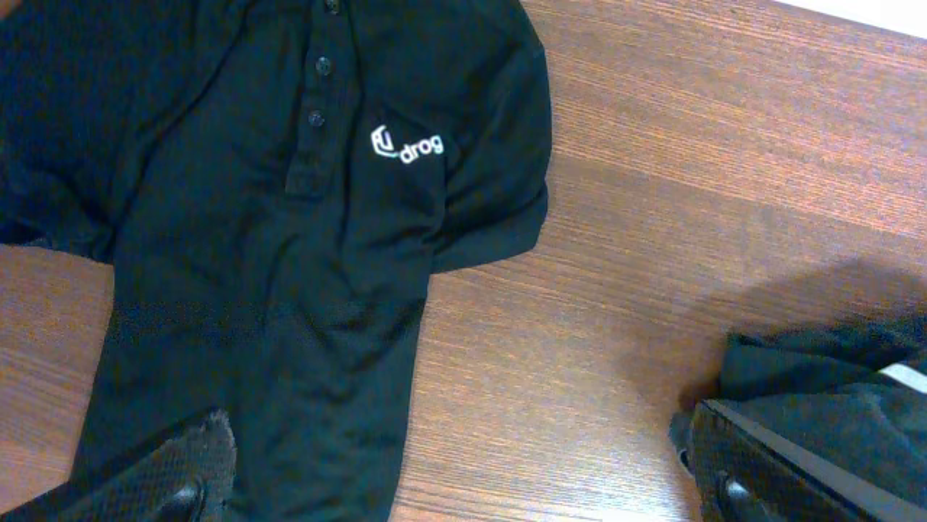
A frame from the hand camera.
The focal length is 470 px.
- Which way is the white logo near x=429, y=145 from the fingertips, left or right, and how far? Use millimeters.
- Left: 23 mm
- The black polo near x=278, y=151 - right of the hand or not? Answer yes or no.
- No
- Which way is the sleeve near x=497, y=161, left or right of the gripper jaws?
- Right
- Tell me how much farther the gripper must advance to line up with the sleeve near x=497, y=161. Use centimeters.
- 24 cm
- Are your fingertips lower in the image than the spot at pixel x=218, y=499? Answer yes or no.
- No
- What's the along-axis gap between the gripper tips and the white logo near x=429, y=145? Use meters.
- 0.24 m
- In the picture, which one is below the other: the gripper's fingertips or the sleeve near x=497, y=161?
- The gripper's fingertips
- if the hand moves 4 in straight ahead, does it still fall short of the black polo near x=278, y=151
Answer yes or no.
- Yes
